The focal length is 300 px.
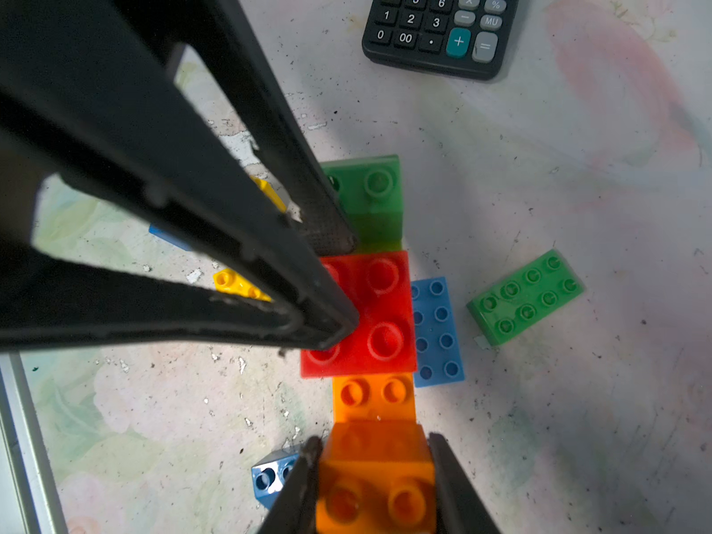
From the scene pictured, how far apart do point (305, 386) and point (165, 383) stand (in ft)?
0.349

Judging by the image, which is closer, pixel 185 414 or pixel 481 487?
pixel 481 487

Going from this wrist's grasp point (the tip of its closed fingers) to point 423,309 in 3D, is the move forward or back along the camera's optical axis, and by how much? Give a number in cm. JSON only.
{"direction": "forward", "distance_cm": 10.4}

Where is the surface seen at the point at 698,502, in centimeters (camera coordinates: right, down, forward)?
(20.7, 13.3, 16.8)

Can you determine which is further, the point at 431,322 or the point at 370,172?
the point at 431,322

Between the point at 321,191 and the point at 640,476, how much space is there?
25.0 centimetres

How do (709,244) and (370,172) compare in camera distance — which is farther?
(709,244)

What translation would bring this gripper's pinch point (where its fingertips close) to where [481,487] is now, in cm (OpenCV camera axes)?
(7.5, 7.7, 9.0)

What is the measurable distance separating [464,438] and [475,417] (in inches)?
0.58

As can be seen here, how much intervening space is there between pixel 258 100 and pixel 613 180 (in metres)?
0.273

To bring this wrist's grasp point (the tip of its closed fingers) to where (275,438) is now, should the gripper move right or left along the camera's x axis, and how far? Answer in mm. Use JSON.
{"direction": "left", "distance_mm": 60}

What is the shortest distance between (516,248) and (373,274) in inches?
7.02

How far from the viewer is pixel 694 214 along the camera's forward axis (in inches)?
8.38

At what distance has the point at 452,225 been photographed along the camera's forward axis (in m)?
0.232

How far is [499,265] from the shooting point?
220 millimetres

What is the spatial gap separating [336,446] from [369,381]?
20mm

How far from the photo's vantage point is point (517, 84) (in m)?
0.258

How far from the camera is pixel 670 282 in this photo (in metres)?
0.203

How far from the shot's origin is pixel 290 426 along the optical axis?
207mm

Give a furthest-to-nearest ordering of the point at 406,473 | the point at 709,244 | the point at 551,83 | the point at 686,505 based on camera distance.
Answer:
1. the point at 551,83
2. the point at 709,244
3. the point at 686,505
4. the point at 406,473

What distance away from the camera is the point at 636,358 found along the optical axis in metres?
0.192

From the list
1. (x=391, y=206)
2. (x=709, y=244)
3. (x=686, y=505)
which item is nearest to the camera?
(x=391, y=206)

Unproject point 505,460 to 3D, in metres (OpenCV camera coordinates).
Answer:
(0.096, 0.116, 0.186)

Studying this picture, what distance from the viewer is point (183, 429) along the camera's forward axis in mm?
216

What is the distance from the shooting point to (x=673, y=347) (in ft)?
0.628

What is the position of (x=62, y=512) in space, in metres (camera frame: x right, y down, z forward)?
(-0.204, 0.159, 0.213)

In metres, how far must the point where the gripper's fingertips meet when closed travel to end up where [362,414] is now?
0.010
